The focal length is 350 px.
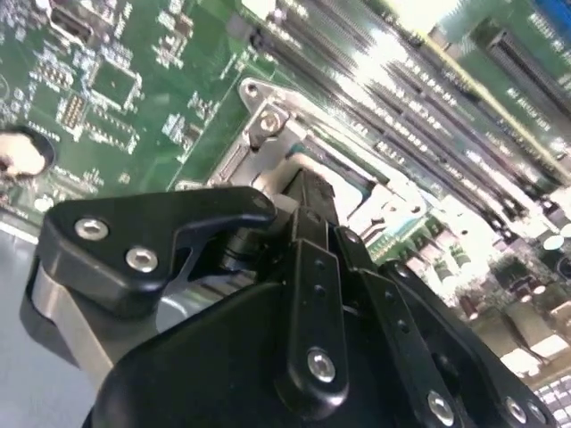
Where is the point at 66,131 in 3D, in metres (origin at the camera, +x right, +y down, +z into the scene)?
(-0.094, -0.035, 0.151)

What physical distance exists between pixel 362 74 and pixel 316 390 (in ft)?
0.379

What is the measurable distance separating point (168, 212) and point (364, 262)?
6.5cm

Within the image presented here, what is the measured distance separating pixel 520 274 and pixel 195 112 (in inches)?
7.34

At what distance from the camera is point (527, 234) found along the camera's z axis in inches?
6.23

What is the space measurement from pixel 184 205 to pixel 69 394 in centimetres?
25.7

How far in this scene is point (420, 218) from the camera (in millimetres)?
176

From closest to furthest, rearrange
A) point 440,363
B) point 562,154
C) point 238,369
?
1. point 238,369
2. point 440,363
3. point 562,154

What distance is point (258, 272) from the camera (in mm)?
116

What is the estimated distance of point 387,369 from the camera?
0.074 m

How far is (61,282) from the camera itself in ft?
0.232

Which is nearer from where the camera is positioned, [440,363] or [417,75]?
[440,363]

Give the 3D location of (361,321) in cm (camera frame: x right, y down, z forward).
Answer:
(2.0, 2.9, 9.2)

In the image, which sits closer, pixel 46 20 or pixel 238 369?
pixel 238 369

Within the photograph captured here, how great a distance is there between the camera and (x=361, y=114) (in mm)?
145

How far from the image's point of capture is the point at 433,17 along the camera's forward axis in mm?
127

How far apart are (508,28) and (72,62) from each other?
0.166 metres

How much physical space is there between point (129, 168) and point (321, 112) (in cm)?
9.0

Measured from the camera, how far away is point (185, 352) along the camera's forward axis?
2.46 inches

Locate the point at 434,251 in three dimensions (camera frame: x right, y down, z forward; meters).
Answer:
(0.076, 0.020, 0.179)

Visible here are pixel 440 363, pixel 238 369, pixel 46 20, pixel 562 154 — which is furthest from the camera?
pixel 562 154

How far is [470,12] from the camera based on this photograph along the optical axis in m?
0.126

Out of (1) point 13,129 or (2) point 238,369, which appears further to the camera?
(1) point 13,129
